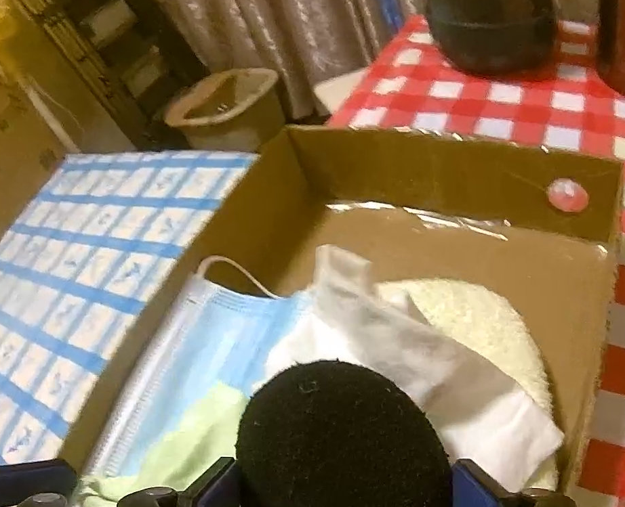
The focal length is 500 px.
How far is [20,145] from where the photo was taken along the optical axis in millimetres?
1227

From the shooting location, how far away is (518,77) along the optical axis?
1.354 feet

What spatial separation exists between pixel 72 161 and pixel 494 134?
4.266 ft

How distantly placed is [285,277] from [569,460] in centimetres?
20.9

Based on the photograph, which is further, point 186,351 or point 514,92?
point 514,92

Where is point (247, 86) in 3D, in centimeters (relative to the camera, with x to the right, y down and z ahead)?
(-25.0, -64.8, 186.3)

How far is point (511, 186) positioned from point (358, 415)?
19.7 centimetres

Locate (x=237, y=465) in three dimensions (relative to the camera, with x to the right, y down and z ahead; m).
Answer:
(-0.021, 0.056, 0.125)

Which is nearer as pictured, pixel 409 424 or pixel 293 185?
pixel 409 424

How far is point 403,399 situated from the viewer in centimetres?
13.5

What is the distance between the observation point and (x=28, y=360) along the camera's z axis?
2.675ft

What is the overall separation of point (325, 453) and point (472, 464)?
3.8 centimetres

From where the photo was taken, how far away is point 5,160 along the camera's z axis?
1191 mm

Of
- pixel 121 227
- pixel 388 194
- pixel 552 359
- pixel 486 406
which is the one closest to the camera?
pixel 486 406

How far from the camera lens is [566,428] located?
20.0 centimetres

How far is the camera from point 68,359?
2.524 feet

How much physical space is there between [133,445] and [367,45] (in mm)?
1589

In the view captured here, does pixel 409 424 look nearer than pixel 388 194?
Yes

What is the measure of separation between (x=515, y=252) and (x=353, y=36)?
1496mm

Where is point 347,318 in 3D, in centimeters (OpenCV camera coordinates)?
(1.1, 2.1, 16.3)

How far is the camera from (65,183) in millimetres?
1262

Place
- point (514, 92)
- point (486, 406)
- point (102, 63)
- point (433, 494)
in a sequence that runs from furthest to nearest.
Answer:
point (102, 63) > point (514, 92) > point (486, 406) > point (433, 494)

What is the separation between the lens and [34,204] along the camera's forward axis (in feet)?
4.147
